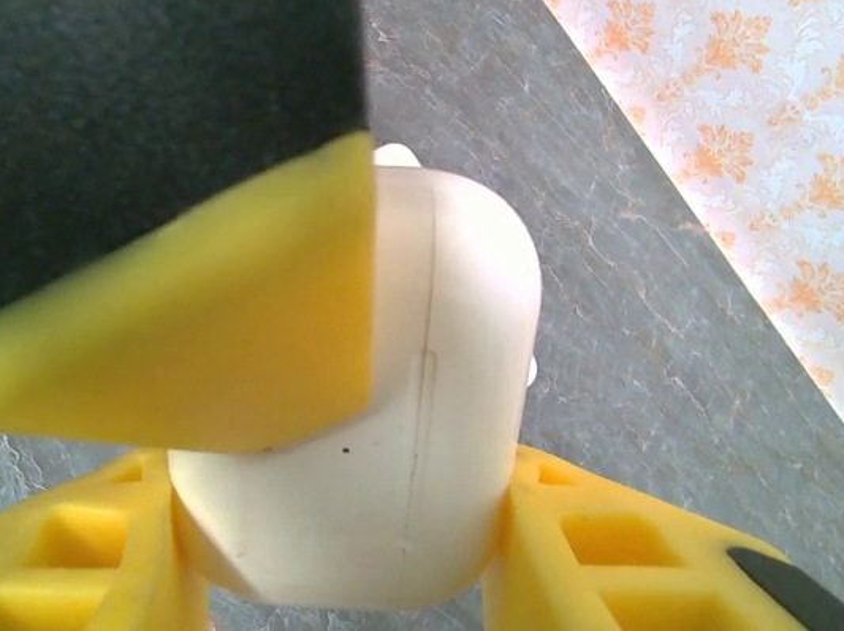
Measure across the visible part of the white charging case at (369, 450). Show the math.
Physical size ≈ 5.7 cm
Edges: (260, 601), (528, 234)
Size in pixels = √((528 - 260)² + (601 - 234)²) = 454 px
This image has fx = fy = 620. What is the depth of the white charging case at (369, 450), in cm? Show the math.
Distance from the camera = focal length · physical size / size in pixels = 620 · 5.7 / 454 = 7.8 cm
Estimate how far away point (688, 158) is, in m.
0.571
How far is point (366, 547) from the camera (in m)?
0.075
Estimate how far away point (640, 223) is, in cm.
51.5
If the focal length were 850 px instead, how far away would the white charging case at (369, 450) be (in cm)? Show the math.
Distance from the camera = focal length · physical size / size in pixels = 850 · 5.7 / 454 = 10.7 cm
